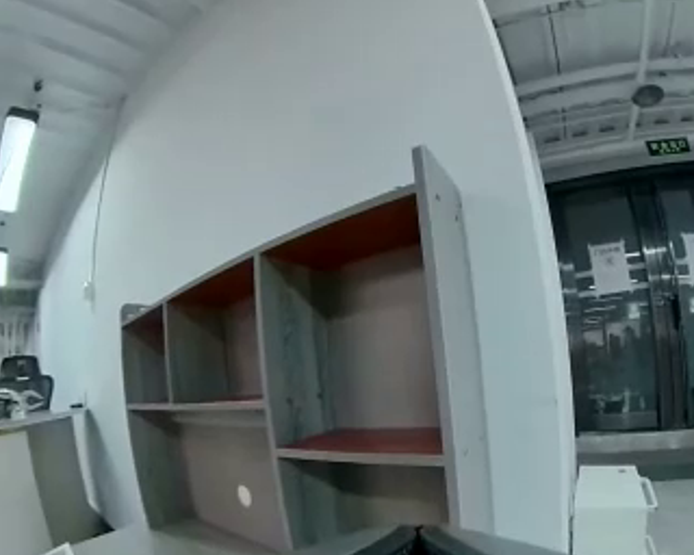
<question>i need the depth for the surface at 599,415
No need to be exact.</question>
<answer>The surface at 599,415 sits about 2.16m away.</answer>
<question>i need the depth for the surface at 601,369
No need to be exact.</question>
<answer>The surface at 601,369 sits about 2.26m away.</answer>
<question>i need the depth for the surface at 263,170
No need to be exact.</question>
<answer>The surface at 263,170 sits about 0.74m away.</answer>
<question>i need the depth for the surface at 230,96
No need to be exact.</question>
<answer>The surface at 230,96 sits about 0.94m away.</answer>
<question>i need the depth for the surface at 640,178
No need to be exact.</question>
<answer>The surface at 640,178 sits about 2.37m away.</answer>
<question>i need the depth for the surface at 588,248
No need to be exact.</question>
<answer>The surface at 588,248 sits about 2.55m away.</answer>
